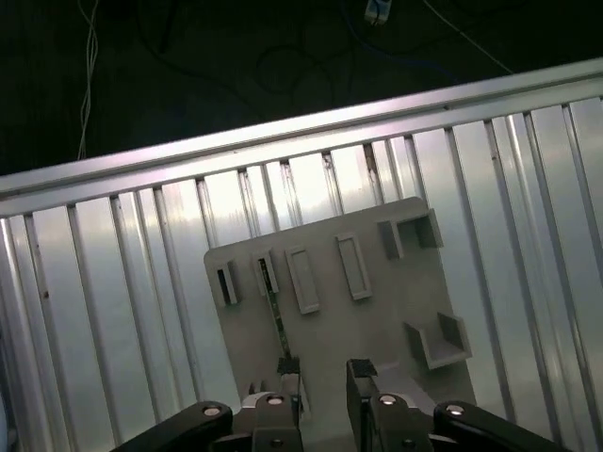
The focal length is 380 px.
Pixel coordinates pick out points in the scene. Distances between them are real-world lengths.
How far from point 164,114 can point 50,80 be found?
0.370 metres

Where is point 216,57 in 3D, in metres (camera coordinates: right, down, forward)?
(-0.257, -0.534, 1.141)

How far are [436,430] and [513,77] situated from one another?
0.358 meters

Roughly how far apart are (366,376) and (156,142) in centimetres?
113.2

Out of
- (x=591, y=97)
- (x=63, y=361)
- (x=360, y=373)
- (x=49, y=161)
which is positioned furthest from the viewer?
(x=49, y=161)

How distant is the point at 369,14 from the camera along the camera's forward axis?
1.163 meters

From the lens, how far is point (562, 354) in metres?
0.349

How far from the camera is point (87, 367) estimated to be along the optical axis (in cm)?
33.4

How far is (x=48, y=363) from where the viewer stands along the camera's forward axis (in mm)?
333

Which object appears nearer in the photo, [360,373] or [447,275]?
[360,373]

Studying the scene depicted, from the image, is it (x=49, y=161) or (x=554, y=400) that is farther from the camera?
(x=49, y=161)

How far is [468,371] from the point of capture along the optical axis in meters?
0.341

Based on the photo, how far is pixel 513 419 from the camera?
1.131ft

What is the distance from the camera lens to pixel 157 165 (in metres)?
0.346

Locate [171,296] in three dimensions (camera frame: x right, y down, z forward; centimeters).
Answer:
(-11.7, 5.9, 33.9)

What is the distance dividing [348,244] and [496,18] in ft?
4.117

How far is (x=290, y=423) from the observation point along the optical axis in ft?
0.340

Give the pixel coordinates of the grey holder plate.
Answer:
(366, 330)
